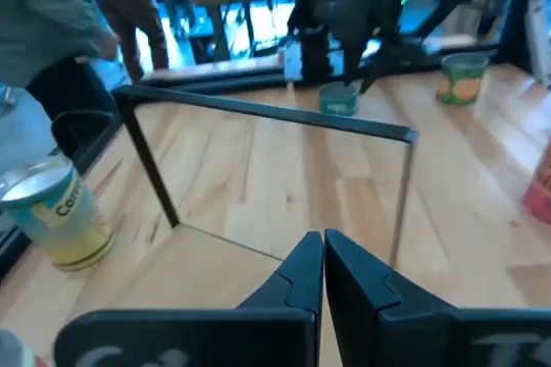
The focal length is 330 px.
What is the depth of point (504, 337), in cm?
3.6
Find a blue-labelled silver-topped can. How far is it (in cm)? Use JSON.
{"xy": [40, 193], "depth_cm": 28.8}
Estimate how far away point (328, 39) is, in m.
0.598
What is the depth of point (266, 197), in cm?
40.0
